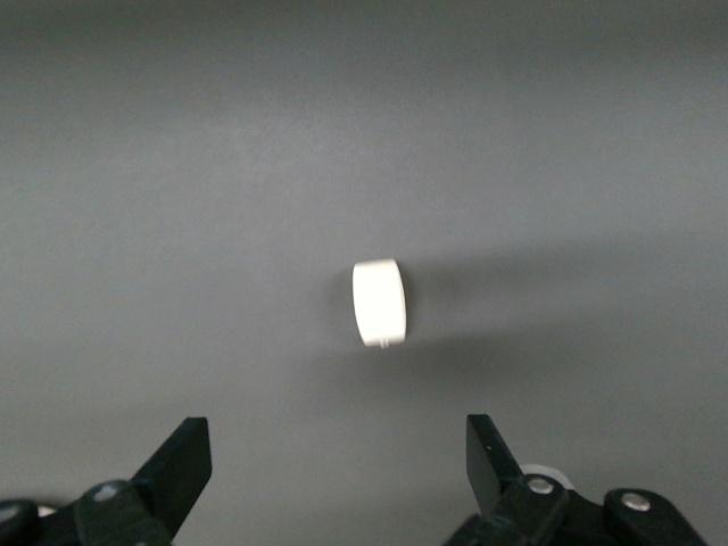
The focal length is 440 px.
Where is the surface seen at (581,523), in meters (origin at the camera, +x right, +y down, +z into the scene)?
(0.049, 0.056, 0.100)

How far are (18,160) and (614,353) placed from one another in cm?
50.2

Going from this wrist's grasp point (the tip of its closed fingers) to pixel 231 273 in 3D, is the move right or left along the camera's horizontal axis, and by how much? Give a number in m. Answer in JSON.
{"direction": "left", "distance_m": 0.099}

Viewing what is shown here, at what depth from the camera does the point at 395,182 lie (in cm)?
34.3

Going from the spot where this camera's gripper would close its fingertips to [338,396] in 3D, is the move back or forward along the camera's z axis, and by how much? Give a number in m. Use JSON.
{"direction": "forward", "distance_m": 0.207}

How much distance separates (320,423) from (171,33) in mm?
328

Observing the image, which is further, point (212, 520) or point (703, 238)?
point (212, 520)

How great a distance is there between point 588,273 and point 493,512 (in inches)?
12.07

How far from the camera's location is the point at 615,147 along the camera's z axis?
0.339 m

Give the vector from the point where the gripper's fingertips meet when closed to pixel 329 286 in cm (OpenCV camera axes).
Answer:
(-2.1, -5.6, 19.2)

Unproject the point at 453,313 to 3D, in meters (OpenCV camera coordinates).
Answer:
(0.070, 0.029, 0.360)

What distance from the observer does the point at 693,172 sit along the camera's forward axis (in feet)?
1.122

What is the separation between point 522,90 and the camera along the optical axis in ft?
1.091

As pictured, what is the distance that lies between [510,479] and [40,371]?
1.320ft

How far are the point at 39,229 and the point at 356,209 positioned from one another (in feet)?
0.832

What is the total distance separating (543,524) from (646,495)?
2.6 centimetres

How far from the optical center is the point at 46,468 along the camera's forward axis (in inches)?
14.97

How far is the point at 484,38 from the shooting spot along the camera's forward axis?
1.073 ft

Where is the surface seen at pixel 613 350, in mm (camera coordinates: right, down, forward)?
(205, 61, 365)

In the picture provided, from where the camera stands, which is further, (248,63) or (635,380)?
(635,380)

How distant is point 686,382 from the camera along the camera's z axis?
0.369m

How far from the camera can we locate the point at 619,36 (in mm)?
327

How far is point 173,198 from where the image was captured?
0.345 meters

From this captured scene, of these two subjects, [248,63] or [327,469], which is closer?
[248,63]

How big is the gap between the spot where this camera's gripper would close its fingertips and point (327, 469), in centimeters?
24.2
